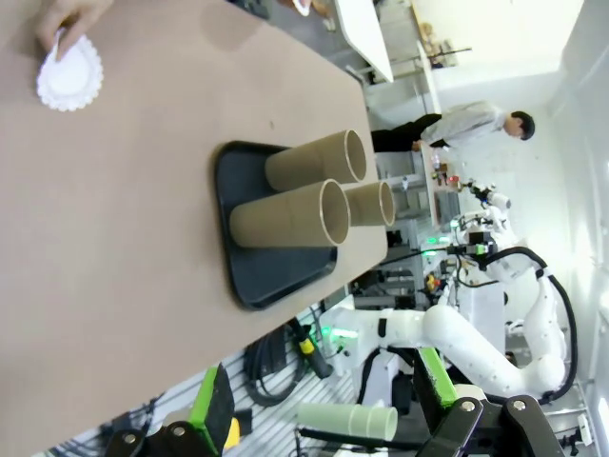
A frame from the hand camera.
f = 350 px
> Which of the spot at column 345, row 246 and the coaster located at column 69, row 77 is at the front, depth-wise?
the coaster located at column 69, row 77
> Checking: how far is the tray located at column 277, row 276 from the cups located at column 290, row 214?
18.6 cm
> Is it the cups located at column 290, row 214 or the tray located at column 277, row 276 that's closer to the camera?
the cups
> which is deeper the spot at column 445, row 141 or the spot at column 499, row 95
the spot at column 499, row 95
> Estimate depth: the spot at column 315, row 195.
41.7 cm
> Estimate the camera's range to the spot at column 229, row 55.
53.1 cm
> Where along the depth axis is the spot at column 558, row 102, counting from the camera?
340.2 cm
